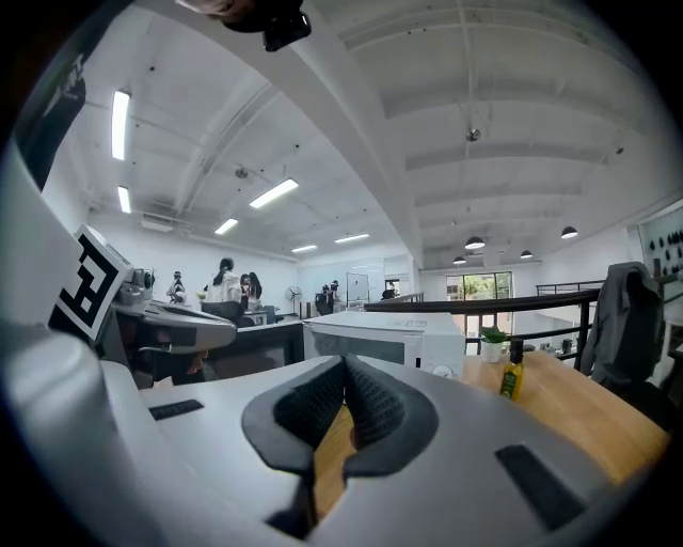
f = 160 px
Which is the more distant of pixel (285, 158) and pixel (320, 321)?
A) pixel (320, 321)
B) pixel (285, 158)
B) pixel (285, 158)
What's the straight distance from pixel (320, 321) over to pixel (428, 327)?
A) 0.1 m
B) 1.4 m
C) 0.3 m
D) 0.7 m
C) 0.3 m
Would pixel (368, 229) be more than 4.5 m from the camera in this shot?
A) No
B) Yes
B) Yes
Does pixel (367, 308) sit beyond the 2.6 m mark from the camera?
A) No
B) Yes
A) No
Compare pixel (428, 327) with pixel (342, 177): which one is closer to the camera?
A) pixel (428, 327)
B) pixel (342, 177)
A) pixel (428, 327)
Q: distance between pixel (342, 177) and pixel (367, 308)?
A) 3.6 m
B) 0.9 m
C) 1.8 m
A) 3.6 m
